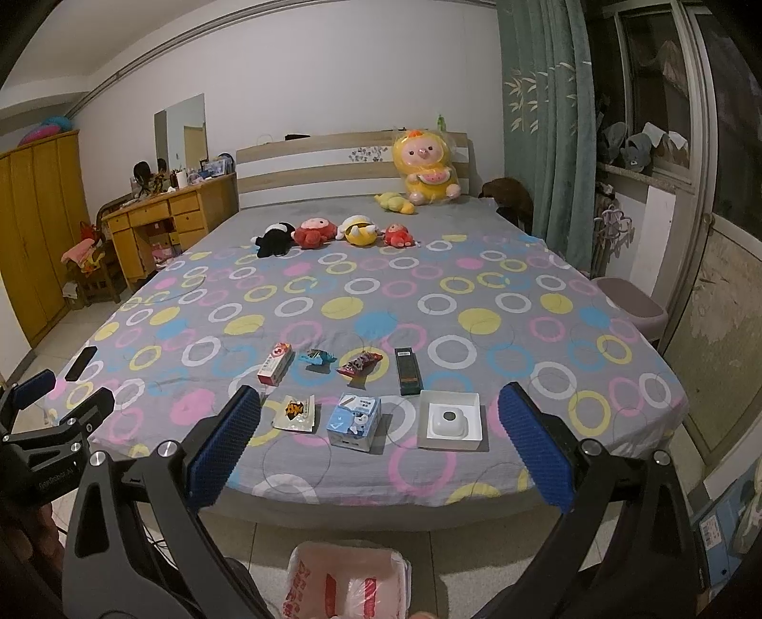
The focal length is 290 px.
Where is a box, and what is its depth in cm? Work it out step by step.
Location: (353, 422)
Edges: (330, 416), (377, 426)
Apparent span = √((377 - 330)² + (426 - 416)²) = 48 px
Actual span ≈ 7.1 cm
Distance = focal length · actual span / apparent span = 290 · 7.1 / 48 = 42.9 cm
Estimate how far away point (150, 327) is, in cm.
70.9
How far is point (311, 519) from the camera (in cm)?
41.1
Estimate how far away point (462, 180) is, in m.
1.98
